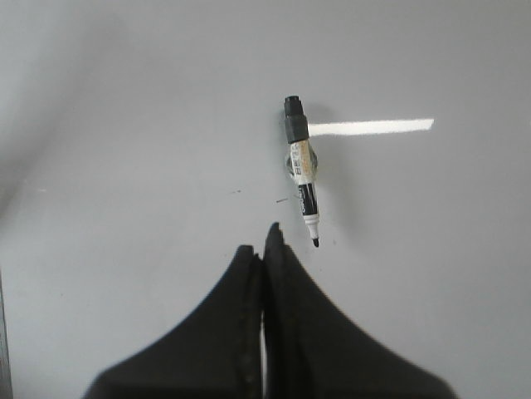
Q: Euclidean distance, fingertips → the black-capped marker at 300,169?
A: 0.251 meters
Q: How far in the gripper's pointing direction does the whiteboard at 125,125 lie beyond the fingertips?
A: 0.279 meters
Q: Looking at the image, is the whiteboard at 125,125 situated on the gripper's left or right?
A: Left
